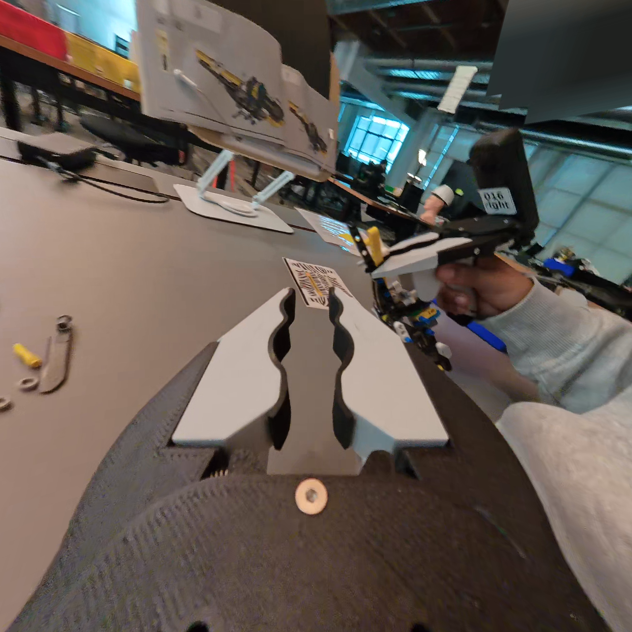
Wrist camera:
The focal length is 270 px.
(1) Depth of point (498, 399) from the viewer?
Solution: 34.2 cm.
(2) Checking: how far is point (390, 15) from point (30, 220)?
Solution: ~655.8 cm
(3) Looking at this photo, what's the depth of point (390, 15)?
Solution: Its depth is about 439.3 cm.
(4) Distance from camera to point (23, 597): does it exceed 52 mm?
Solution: Yep.
